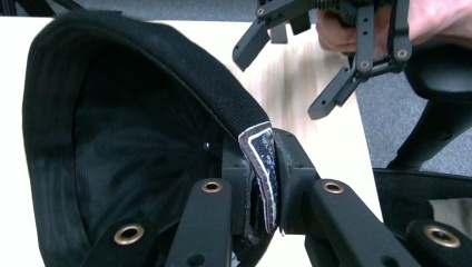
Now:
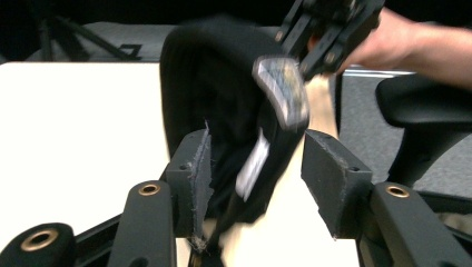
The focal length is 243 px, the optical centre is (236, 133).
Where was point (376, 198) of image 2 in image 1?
on the gripper
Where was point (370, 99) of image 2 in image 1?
hidden
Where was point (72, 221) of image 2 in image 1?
[13, 222]
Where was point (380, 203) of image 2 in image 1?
on the gripper
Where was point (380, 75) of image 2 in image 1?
hidden
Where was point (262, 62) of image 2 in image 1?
moved
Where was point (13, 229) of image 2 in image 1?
out of view
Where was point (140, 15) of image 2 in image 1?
out of view
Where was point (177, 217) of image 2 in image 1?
on the gripper
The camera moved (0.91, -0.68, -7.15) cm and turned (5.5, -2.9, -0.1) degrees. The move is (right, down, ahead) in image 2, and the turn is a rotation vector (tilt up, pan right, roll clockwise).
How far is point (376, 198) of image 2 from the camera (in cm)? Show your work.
Same point in image 1: it moves with the camera, so can't triangulate
Estimated depth ~ 6.6 cm
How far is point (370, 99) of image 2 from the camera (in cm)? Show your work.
Same point in image 1: hidden, so can't triangulate
Estimated depth ~ 126.2 cm
